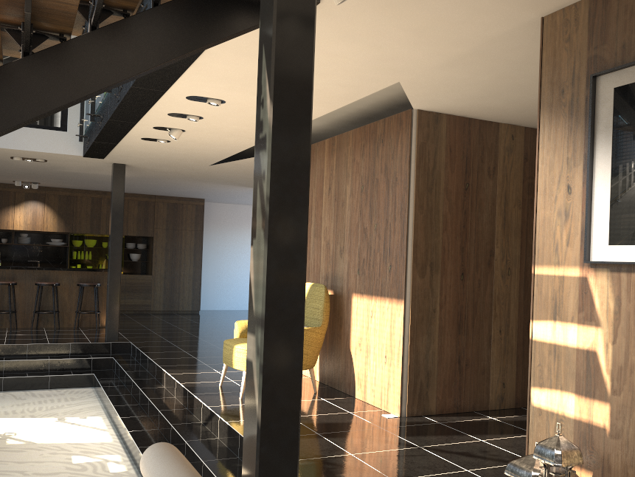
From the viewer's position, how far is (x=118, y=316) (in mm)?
10010

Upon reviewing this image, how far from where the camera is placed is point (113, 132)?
292 inches

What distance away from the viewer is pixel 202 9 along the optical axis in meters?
3.39

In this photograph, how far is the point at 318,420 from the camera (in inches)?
214

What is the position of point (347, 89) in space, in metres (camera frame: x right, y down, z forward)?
(0.24, -1.17, 5.20)

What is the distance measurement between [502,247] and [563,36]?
2.99m

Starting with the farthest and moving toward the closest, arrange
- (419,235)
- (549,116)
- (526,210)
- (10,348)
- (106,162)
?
(106,162), (10,348), (526,210), (419,235), (549,116)

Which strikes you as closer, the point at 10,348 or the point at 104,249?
the point at 10,348

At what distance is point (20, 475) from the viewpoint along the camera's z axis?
548 cm

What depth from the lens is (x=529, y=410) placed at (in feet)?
11.4

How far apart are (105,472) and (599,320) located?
436 centimetres

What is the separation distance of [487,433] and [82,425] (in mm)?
4390

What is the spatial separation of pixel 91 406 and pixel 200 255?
25.1ft

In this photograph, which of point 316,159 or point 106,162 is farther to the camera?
point 106,162

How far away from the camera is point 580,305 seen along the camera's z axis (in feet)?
10.4

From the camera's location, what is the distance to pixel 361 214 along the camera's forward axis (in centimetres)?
646

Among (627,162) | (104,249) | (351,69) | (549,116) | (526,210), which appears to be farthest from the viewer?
(104,249)

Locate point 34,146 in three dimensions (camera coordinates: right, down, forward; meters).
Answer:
(-3.90, -1.26, 9.19)

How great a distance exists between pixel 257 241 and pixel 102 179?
10439 mm

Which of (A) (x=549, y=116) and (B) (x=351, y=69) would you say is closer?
(A) (x=549, y=116)

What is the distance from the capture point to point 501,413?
5.92m

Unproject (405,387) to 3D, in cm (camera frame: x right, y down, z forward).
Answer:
(77, 130, 567)

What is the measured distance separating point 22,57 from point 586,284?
2.85m
